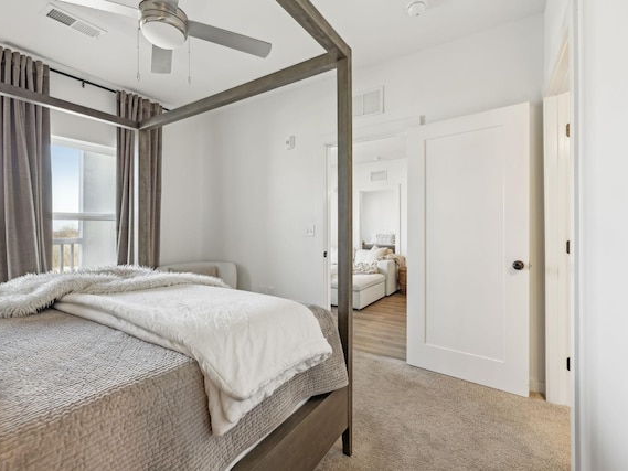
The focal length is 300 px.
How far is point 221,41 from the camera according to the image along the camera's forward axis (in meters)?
1.71

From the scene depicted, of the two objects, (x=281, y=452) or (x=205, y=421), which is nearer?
(x=205, y=421)

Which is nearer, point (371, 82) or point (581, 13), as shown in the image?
point (581, 13)

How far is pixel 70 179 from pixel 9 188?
2.01 ft

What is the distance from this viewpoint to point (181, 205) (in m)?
3.75

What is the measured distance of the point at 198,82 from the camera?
121 inches

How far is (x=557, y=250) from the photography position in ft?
6.18

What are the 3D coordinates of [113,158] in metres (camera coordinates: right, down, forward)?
(-2.11, -0.81, 3.23)

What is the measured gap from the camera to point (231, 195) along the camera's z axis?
374cm

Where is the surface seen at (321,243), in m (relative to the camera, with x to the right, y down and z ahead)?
(0.08, 0.08, 3.07)

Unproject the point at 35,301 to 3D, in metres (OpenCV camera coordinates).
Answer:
(-1.20, 0.29, 1.33)

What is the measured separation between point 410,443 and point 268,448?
94 centimetres

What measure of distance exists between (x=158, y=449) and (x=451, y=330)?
2.12 m

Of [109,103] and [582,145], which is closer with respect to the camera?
[582,145]

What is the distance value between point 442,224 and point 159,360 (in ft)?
6.89

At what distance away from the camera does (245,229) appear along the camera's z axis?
11.9 feet

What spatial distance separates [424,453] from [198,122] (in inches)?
158

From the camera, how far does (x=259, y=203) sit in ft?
11.5

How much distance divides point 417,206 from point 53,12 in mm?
2880

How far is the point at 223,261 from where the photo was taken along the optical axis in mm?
3764

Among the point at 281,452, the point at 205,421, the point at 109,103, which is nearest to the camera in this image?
the point at 205,421

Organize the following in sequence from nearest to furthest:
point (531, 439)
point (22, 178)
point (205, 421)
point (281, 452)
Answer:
1. point (205, 421)
2. point (281, 452)
3. point (531, 439)
4. point (22, 178)

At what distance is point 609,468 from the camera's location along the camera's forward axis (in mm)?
879
